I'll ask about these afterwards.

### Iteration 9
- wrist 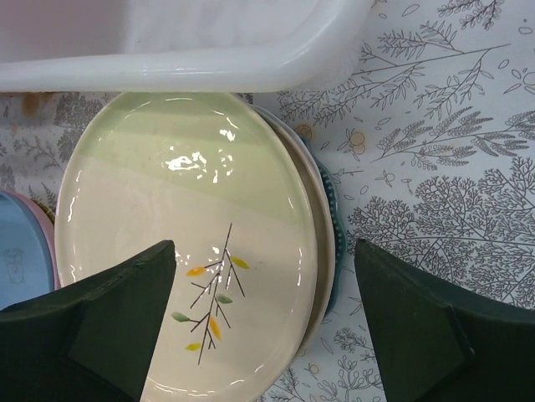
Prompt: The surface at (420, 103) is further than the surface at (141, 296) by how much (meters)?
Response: ~0.110 meters

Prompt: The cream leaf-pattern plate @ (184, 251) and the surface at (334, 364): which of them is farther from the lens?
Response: the surface at (334, 364)

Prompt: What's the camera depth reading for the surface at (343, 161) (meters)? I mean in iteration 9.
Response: ~0.244 meters


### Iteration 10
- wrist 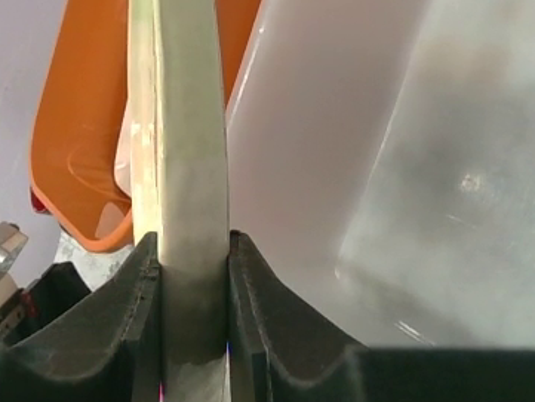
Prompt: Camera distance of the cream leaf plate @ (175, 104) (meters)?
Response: ~0.111 meters

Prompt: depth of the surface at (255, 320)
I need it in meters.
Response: ~0.090 meters

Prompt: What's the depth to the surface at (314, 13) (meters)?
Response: ~0.402 meters


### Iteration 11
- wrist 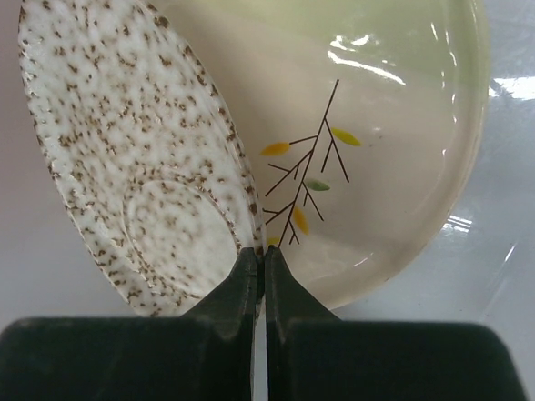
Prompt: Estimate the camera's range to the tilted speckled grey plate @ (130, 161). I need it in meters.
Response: ~0.160 meters

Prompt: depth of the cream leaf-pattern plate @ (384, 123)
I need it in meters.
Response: ~0.145 meters


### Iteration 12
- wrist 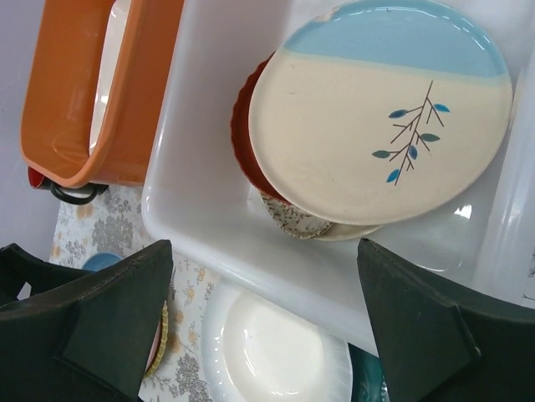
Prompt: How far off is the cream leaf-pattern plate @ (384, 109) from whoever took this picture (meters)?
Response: ~0.271 meters

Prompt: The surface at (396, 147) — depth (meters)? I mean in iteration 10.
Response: ~0.442 meters

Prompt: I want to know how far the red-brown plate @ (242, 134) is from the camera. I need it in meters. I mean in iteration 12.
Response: ~0.321 meters


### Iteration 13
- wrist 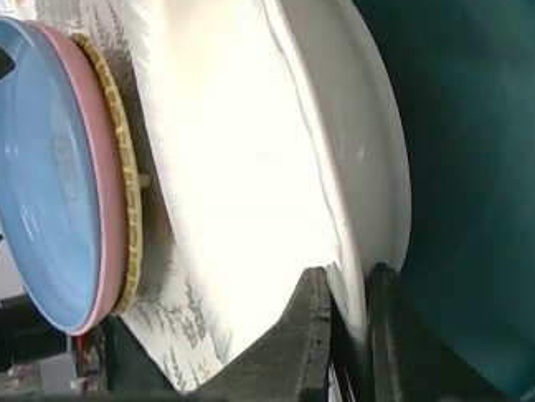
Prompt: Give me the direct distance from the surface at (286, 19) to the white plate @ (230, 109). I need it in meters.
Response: ~0.114 meters


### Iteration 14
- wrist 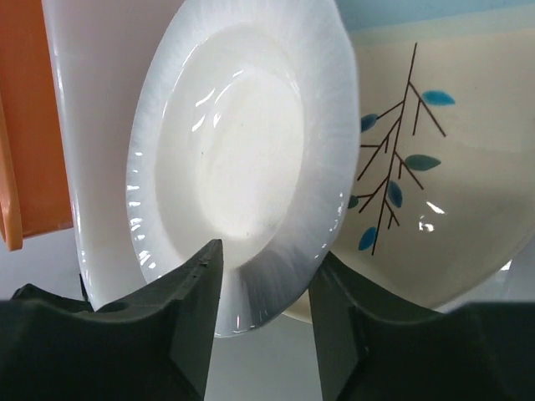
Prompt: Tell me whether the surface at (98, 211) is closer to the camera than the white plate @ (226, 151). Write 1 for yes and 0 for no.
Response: 0

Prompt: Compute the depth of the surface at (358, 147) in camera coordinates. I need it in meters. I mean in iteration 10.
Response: ~0.450 meters

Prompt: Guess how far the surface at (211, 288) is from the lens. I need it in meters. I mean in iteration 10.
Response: ~0.119 meters

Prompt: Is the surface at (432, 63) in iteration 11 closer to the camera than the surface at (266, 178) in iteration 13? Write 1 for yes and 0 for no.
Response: 1

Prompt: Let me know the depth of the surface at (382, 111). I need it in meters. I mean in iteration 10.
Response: ~0.449 meters

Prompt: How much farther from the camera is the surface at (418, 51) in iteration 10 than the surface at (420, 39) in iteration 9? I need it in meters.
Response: 0.221 meters

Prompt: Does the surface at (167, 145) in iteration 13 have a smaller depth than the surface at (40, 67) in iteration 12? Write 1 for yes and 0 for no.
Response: 1

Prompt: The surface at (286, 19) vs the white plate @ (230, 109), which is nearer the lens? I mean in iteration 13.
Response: the surface at (286, 19)

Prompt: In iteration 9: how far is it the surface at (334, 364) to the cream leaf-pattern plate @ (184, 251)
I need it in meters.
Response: ~0.146 meters

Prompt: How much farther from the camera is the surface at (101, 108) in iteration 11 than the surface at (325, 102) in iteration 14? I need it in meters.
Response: 0.048 meters

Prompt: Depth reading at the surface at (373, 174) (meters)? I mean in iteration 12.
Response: ~0.263 meters

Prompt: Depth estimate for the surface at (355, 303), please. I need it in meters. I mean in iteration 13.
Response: ~0.113 meters

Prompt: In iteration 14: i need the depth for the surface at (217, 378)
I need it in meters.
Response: ~0.189 meters

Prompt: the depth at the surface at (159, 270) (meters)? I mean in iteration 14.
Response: ~0.185 meters

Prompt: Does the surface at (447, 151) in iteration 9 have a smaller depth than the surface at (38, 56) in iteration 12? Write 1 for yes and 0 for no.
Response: 1

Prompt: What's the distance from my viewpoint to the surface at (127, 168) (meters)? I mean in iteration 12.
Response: ~0.356 meters

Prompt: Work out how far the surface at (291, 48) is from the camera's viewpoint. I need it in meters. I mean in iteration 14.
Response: ~0.121 meters

